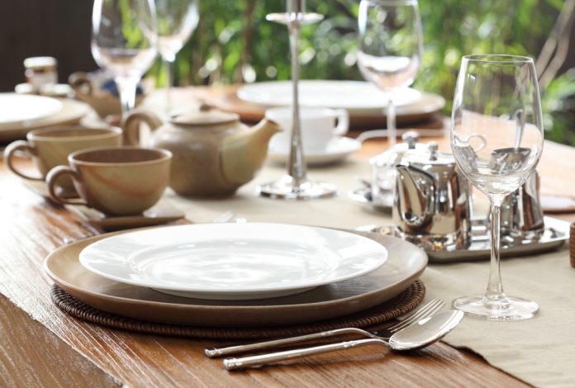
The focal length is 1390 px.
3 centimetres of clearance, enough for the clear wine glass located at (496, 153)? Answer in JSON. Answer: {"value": false}
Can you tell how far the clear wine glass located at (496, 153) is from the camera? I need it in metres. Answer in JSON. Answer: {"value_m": 1.105}
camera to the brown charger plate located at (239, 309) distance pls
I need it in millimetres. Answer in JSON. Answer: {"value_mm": 1050}
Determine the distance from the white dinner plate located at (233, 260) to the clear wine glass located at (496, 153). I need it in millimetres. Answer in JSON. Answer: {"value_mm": 249}
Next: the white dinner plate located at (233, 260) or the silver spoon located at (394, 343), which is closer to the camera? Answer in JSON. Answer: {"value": "silver spoon"}
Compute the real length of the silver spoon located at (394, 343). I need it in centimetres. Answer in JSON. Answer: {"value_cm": 18.1}
